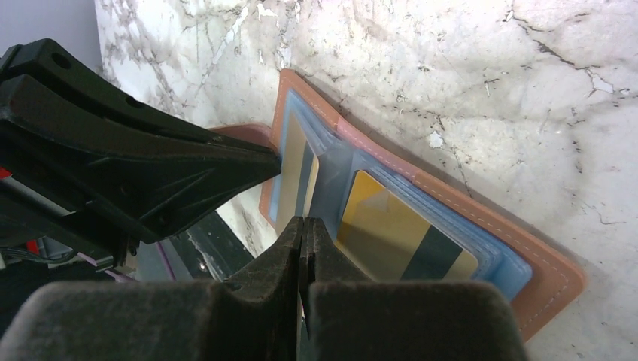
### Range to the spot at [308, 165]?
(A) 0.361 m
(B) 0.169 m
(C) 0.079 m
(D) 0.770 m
B

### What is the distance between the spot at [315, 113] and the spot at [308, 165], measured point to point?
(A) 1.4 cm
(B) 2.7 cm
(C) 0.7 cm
B

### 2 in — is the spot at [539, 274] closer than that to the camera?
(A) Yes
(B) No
B

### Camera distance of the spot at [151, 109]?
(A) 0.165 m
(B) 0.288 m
A

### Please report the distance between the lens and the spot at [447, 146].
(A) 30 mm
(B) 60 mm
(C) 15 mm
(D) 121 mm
D

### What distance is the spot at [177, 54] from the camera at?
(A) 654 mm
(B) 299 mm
B

